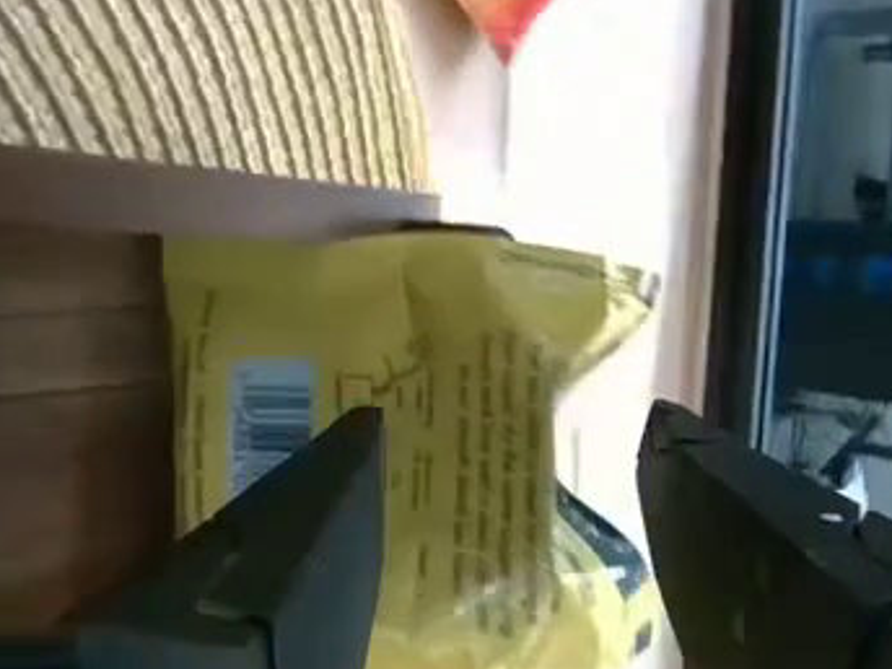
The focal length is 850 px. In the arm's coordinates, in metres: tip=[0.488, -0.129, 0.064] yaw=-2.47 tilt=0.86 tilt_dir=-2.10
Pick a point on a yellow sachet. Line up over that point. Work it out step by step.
Yellow sachet: pixel (431, 470)
Going straight down, the gripper lands at: (522, 450)
Gap right in the picture ≈ -0.005 m
Gap up in the picture ≈ -0.003 m
Picture right, in the arm's axes = (cos(yaw), sin(yaw)) = (cos(-2.47), sin(-2.47)) = (-0.783, -0.622)
Picture up, in the arm's axes = (-sin(yaw), cos(yaw)) = (0.622, -0.783)
Move = gap right × picture right + gap up × picture up = -0.005 × (-0.783, -0.622) + (-0.003) × (0.622, -0.783) = (0.002, 0.005) m
Target = tip + move = (0.488, -0.129) + (0.002, 0.005) = (0.490, -0.124) m
Distance to move = √(0.002² + 0.005²) = 0.005 m
Lined up already (within 0.02 m)? 0.005 < 0.02, so yes
